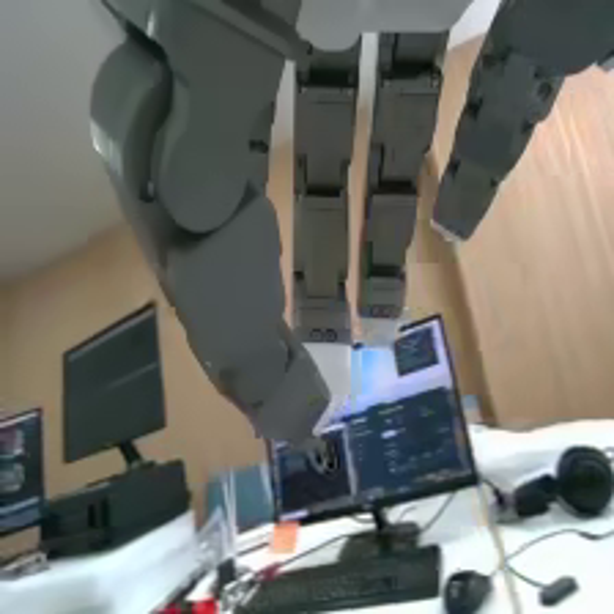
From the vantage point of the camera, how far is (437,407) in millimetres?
910

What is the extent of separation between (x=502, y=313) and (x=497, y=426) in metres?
0.506

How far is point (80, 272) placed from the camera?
334.5 cm

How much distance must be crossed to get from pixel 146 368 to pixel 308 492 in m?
0.602

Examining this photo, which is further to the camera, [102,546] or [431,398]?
[102,546]

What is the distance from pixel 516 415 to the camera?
216.2cm

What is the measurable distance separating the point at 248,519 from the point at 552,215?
2.410 m

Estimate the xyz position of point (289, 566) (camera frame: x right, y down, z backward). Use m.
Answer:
(-0.058, 0.525, -0.999)

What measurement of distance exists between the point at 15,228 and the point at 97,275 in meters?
0.652

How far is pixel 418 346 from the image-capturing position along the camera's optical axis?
96.0cm

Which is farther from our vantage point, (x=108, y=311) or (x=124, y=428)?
(x=108, y=311)

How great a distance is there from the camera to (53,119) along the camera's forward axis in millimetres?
2438

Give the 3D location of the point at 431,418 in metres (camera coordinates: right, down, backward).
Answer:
(0.293, 0.206, -0.911)

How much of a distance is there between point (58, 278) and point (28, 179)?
2.806ft

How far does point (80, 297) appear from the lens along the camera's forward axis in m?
3.306

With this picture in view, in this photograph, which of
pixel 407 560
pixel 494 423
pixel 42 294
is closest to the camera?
pixel 407 560

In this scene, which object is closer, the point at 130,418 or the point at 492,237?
the point at 130,418

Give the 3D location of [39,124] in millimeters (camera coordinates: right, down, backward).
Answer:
(-1782, -897, -2446)

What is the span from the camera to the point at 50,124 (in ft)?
8.085

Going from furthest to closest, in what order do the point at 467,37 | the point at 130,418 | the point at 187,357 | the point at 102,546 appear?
the point at 187,357, the point at 467,37, the point at 130,418, the point at 102,546

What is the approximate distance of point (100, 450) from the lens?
128.0 centimetres

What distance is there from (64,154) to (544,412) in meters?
3.391

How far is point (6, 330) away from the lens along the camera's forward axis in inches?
134.24
